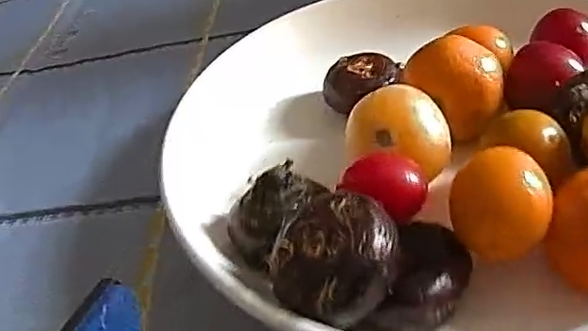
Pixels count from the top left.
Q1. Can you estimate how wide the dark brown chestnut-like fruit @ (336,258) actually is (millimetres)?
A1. 37 mm.

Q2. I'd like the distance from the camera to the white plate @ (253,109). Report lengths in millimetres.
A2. 285 mm.

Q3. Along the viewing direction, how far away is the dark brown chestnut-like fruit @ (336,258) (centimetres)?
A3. 16.5 cm.

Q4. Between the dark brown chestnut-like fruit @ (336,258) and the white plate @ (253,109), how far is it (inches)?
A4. 5.4 in.

